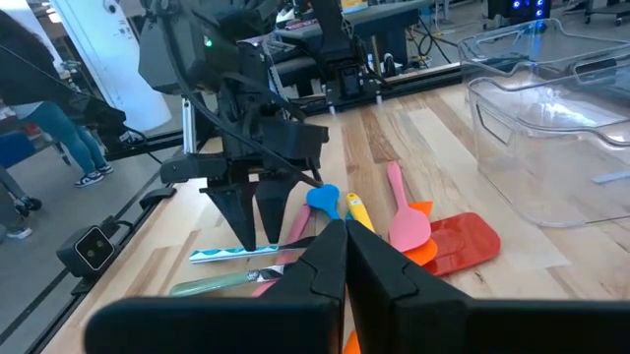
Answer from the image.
[request] The knife at pixel (x=266, y=274): offset from the fingertips, in the hand frame, in meters? Use a full sentence.
[reply] The gripper-frame move from the fingertips to the knife at pixel (x=266, y=274) is 0.062m to the left, 0.144m down and 0.169m forward.
[request] How far away along the pointing direction is the handle at pixel (x=395, y=173) from the gripper fingertips, in meters? Use a full sentence.
[reply] The forward distance from the fingertips along the approach axis to the handle at pixel (x=395, y=173) is 0.312m.
[request] Check the distance from my fingertips to the pink plastic spatula at pixel (x=409, y=226). Measure in meters. Use a full sentence.
[reply] The gap between the jaw tips and the pink plastic spatula at pixel (x=409, y=226) is about 0.210m.
[request] Should the TCP slide left or right to align with the handle at pixel (x=395, y=173)? Use a full sentence.
[reply] Measured against the claw, the handle at pixel (x=395, y=173) lies right.
